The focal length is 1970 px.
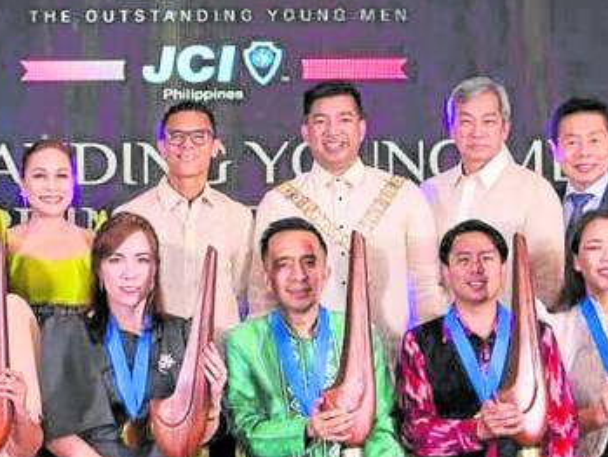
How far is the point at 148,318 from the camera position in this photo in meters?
5.31

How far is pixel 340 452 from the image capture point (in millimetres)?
5139

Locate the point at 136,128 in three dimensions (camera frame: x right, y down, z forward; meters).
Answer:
(-0.50, -0.30, 5.85)

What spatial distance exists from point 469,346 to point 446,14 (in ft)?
3.77

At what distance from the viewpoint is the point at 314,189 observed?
5.77 m

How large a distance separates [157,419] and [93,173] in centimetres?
100

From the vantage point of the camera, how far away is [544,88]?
19.5 feet

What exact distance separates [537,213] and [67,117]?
4.62 feet

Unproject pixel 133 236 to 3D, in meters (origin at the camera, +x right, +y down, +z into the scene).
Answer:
(-0.46, 0.02, 5.28)

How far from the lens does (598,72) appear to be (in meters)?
5.96

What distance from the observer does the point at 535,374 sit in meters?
5.20

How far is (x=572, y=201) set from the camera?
587 cm

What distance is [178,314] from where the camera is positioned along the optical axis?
224 inches

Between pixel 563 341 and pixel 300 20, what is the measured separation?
124 cm

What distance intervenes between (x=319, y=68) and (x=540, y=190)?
2.44ft

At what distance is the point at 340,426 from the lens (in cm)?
511

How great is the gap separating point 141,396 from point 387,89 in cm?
129

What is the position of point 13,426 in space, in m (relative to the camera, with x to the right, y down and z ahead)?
(-0.77, 0.52, 5.18)
